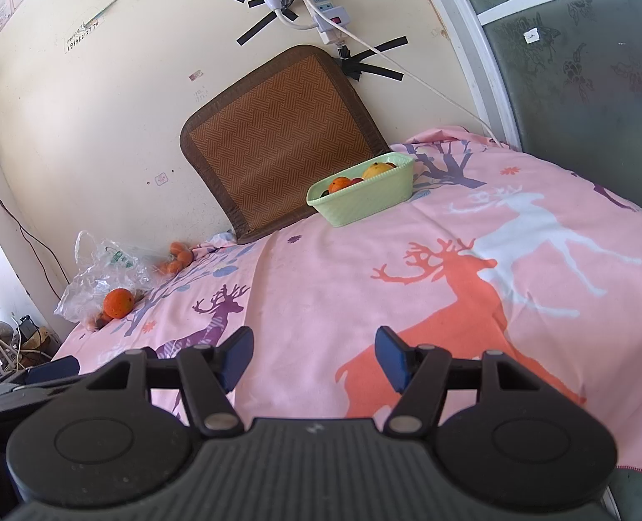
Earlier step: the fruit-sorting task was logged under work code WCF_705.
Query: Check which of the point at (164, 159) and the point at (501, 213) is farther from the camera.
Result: point at (164, 159)
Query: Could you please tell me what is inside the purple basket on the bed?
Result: The basket is light green; it holds fruit.
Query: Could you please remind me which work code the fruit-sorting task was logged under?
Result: The task was logged under work code WCF_705.
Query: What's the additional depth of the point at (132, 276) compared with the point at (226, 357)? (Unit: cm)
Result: 53.5
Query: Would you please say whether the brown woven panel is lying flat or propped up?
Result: It is propped up, leaning against the wall.
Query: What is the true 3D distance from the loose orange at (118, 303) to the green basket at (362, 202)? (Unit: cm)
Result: 52.5
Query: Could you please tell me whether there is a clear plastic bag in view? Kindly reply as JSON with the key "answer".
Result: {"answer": "yes"}
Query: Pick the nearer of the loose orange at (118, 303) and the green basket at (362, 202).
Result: green basket
